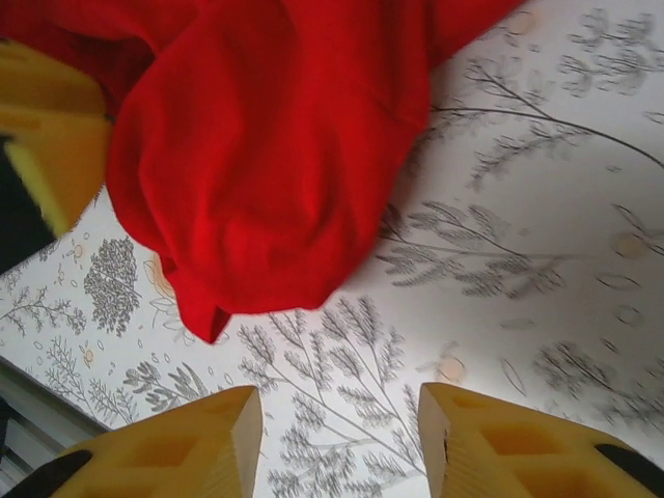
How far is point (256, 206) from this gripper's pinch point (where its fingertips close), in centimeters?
7.6

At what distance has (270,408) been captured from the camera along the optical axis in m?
0.194

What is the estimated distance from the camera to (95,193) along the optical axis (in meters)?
0.137

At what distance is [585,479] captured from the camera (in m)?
0.057

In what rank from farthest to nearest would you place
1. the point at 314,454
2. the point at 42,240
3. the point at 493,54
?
the point at 314,454
the point at 493,54
the point at 42,240

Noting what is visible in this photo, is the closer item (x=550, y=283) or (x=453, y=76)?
(x=550, y=283)

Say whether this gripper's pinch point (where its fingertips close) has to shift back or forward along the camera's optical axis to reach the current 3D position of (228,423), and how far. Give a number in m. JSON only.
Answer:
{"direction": "back", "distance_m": 0.021}

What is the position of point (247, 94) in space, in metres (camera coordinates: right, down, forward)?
(-0.030, -0.052, 0.138)

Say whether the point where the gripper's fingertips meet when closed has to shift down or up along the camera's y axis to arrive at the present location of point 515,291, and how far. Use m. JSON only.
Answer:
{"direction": "up", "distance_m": 0.020}

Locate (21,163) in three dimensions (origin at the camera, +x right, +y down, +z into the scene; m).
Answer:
(-0.087, -0.024, 0.111)

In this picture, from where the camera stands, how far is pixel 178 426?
7.2 cm

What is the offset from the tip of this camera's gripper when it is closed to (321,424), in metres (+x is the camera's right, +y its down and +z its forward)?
(-0.007, 0.043, 0.087)

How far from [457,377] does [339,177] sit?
0.286 ft

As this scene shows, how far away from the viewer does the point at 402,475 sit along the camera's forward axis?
16.2cm

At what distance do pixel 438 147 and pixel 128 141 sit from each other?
0.115 meters

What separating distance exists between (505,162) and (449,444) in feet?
0.366

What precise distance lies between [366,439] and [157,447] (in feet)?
0.383

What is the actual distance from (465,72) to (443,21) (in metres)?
0.023

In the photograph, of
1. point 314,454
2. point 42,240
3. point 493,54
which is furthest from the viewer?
point 314,454

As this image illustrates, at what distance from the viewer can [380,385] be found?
16.8 cm

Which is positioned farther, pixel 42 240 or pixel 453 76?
pixel 453 76

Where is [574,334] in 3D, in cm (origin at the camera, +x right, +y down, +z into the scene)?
(8.1, 2.9, 13.6)

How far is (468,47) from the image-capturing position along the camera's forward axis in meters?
0.159

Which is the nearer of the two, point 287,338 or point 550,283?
point 550,283

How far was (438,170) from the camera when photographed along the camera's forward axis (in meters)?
0.162

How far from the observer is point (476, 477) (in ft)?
0.195

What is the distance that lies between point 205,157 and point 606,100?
5.41 inches
